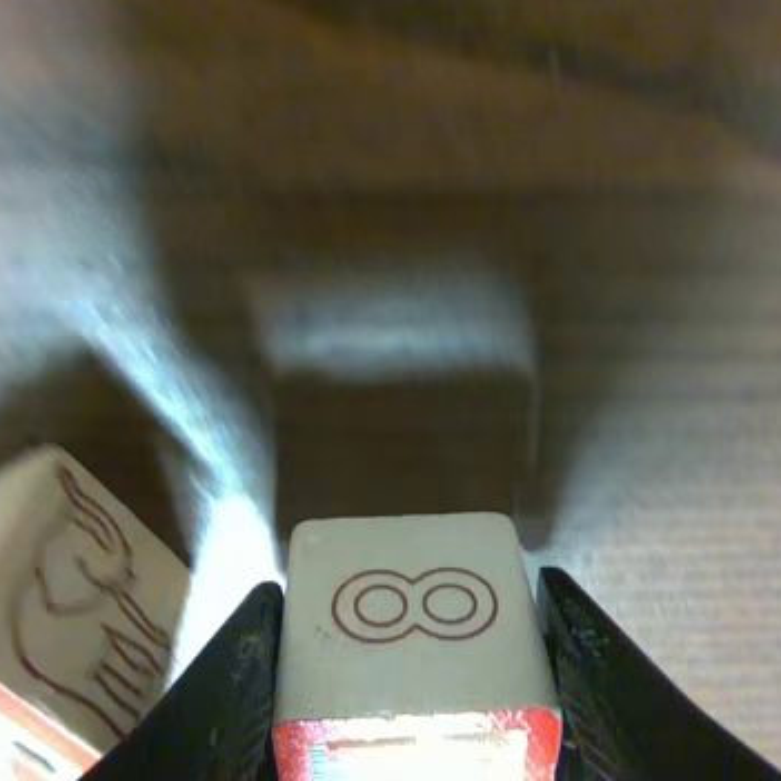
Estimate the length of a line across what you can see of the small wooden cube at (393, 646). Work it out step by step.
True span ≈ 2.9 cm
Endpoints: (279, 646), (544, 646)
Span in the image = 544 - 279 = 265 px
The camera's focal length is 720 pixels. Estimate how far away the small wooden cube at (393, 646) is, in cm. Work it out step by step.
Depth = focal length × true span / span in the image = 720 × 2.9 / 265 = 7.9 cm
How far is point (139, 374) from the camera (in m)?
0.09
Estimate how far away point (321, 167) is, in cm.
7.5
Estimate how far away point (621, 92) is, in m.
0.07
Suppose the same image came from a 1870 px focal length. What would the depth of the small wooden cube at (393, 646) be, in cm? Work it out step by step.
Depth = focal length × true span / span in the image = 1870 × 2.9 / 265 = 20.5 cm
